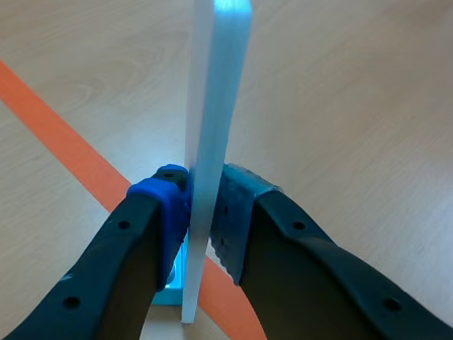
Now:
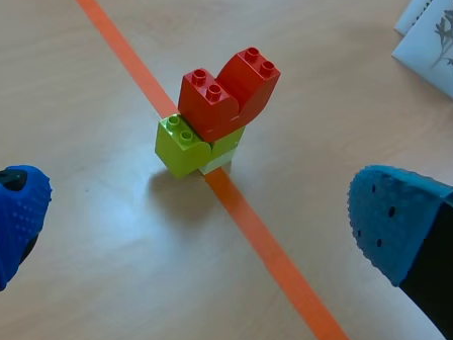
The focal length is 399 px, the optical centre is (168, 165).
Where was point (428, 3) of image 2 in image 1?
out of view
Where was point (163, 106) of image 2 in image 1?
hidden
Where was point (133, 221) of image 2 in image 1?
out of view
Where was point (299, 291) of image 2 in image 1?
out of view
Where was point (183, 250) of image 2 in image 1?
out of view
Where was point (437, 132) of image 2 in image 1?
out of view
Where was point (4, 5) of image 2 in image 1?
out of view
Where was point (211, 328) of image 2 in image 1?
out of view
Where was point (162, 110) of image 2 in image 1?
hidden
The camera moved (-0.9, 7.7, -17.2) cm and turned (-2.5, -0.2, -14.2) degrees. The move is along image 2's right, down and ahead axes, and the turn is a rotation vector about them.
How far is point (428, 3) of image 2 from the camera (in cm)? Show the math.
In image 1: out of view, so can't triangulate
Estimated depth ≈ 45.6 cm
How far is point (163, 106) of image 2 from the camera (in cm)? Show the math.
In image 1: hidden, so can't triangulate
Estimated depth ≈ 37.1 cm
